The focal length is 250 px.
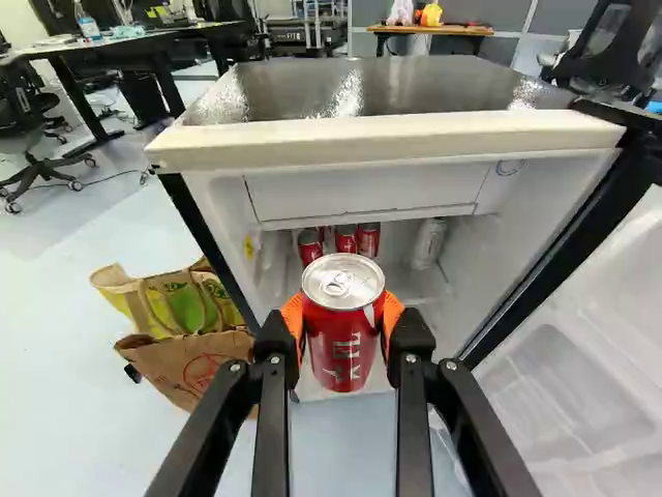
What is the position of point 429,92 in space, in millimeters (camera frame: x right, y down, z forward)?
(107, -199, 295)

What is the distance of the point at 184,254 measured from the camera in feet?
4.088

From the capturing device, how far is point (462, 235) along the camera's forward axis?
0.492 m

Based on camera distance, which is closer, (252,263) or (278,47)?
(252,263)

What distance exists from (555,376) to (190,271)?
2.851ft

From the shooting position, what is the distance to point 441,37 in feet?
7.799

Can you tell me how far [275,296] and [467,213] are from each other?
357mm

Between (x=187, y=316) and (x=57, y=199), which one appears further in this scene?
(x=57, y=199)

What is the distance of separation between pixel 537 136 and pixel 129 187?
2270 mm

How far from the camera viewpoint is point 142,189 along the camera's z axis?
5.515 ft

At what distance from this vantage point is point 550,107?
10.23 inches

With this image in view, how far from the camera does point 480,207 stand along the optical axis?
378 mm

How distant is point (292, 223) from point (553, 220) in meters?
0.337

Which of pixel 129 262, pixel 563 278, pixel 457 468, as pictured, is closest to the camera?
pixel 563 278

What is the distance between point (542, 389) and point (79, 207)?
2391 millimetres

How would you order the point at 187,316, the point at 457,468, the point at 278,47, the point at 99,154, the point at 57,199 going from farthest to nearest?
the point at 278,47, the point at 99,154, the point at 57,199, the point at 187,316, the point at 457,468

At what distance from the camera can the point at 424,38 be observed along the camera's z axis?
2431mm

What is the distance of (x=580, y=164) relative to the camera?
25.7 centimetres

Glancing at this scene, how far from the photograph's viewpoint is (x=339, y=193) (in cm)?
32.5

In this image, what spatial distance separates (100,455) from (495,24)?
3.865 meters

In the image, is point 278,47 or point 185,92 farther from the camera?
point 278,47

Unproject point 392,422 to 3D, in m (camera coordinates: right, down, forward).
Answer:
(0.155, 0.496, 0.743)

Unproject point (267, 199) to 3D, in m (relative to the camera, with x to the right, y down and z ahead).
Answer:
(-0.095, -0.076, 0.319)
